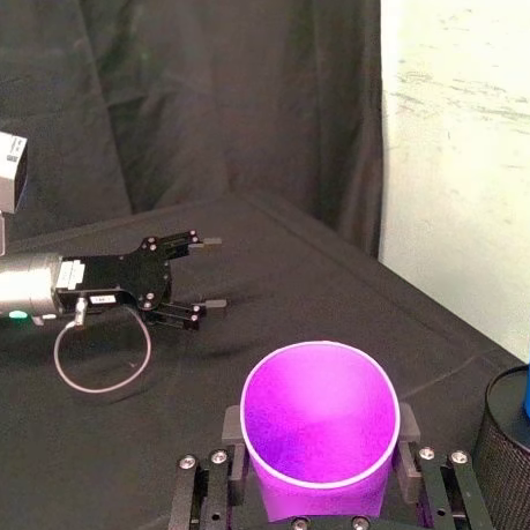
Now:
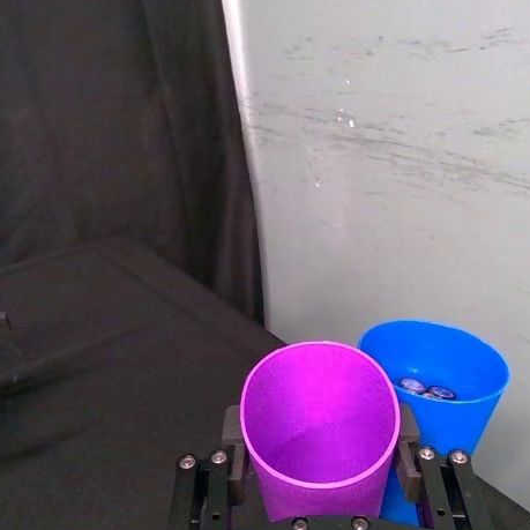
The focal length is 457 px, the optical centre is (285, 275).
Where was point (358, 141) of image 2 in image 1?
[506, 114]
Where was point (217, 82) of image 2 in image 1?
[365, 49]
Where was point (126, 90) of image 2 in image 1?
[285, 54]
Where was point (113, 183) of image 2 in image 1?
[263, 139]
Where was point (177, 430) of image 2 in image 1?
hidden
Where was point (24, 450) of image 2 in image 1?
[220, 352]
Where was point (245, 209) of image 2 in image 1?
[373, 173]
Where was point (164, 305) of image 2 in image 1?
[313, 252]
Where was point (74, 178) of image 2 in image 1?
[231, 133]
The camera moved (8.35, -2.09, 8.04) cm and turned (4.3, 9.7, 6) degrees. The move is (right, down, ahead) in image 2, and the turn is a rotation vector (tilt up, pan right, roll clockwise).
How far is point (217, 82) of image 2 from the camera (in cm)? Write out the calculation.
In image 1: (365, 49)
Lens distortion: small
Corrected for the turn = (365, 49) rotated by (-4.3, -9.7, -6) degrees = (264, 90)
Disparity in x = 264 - 217 = 47 px
Pixels from centre = 264 - 285 = -21 px
Depth = (focal length * move right - pixels from centre * move ahead) / disparity = (457 * 8.35 - (-21) * 8.04) / 47 = (3815.95 - (-168.84)) / 47 = 3984.79 / 47 = 84.8 cm
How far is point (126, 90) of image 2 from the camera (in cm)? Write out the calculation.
In image 1: (285, 54)
Lens distortion: small
Corrected for the turn = (285, 54) rotated by (-4.3, -9.7, -6) degrees = (187, 97)
Disparity in x = 187 - 126 = 61 px
Pixels from centre = 187 - 285 = -98 px
Depth = (focal length * move right - pixels from centre * move ahead) / disparity = (457 * 8.35 - (-98) * 8.04) / 61 = (3815.95 - (-787.92)) / 61 = 4603.87 / 61 = 75.5 cm
